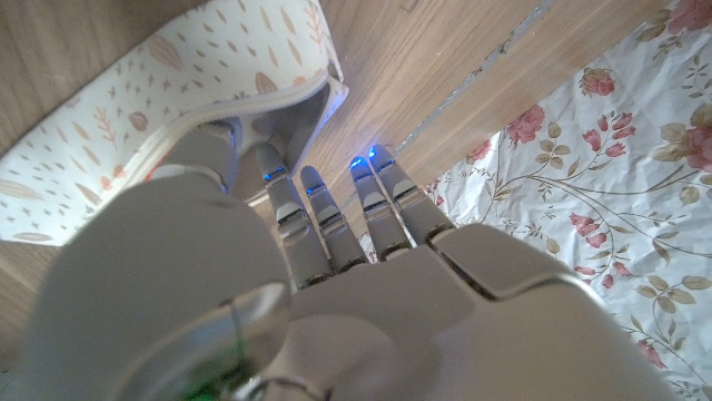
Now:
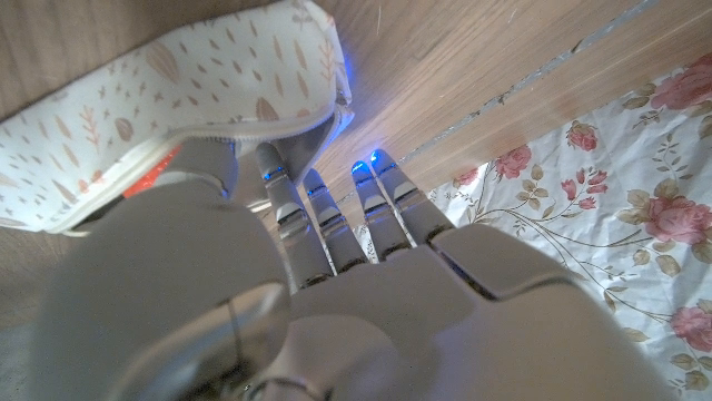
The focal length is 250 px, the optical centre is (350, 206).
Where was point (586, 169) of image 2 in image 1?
[608, 115]
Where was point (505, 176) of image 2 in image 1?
[520, 141]
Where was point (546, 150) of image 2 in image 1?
[560, 105]
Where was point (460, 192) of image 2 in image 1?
[475, 167]
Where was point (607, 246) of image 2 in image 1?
[647, 191]
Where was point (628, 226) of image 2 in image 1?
[667, 165]
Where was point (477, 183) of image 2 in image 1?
[492, 155]
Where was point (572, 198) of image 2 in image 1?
[597, 149]
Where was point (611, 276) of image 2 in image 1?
[657, 223]
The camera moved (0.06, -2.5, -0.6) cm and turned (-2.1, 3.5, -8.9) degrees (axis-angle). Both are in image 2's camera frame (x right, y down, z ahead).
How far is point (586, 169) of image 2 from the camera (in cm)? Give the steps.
In image 1: (608, 115)
Lens distortion: small, but non-square pixels can throw off triangulation
Depth by eye ≈ 38.9 cm
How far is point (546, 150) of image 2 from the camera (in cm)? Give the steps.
In image 1: (560, 105)
Lens distortion: small, but non-square pixels can throw off triangulation
Depth by eye ≈ 42.7 cm
